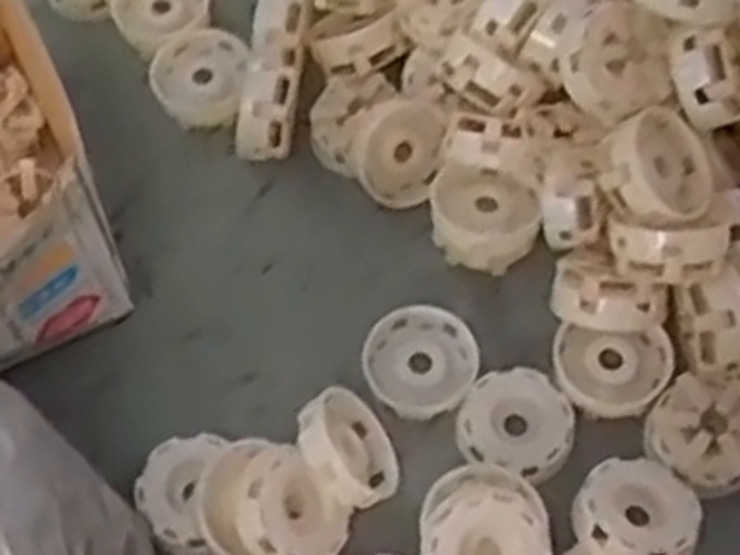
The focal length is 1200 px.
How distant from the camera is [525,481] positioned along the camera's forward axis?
67.9 centimetres

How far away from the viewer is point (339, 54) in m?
0.80

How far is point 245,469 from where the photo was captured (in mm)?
661

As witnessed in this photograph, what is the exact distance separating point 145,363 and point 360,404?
0.475 feet

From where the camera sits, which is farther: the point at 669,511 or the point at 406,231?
the point at 406,231

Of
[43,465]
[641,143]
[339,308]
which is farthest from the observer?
[339,308]

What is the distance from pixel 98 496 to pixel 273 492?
0.10m

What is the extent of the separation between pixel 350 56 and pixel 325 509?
30.6 centimetres

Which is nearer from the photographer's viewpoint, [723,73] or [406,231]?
[723,73]

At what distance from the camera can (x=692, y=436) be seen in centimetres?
68.9

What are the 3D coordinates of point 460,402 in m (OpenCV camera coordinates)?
(0.054, 0.075, 0.718)

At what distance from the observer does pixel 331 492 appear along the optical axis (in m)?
0.67

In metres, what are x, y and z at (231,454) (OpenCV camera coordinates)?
(-0.077, 0.099, 0.669)

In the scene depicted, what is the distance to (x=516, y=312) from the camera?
74.3 centimetres

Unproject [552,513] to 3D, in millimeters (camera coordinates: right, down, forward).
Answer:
(103, 134, 679)

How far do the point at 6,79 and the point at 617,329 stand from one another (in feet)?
1.42

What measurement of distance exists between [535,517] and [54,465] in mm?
253

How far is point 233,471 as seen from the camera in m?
0.67

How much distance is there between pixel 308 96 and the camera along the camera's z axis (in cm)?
81.6

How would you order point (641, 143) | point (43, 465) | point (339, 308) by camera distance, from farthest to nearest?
point (339, 308) > point (641, 143) > point (43, 465)

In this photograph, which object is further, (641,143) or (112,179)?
(112,179)

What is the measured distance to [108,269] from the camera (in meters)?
0.71

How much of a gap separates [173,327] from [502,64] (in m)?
0.26
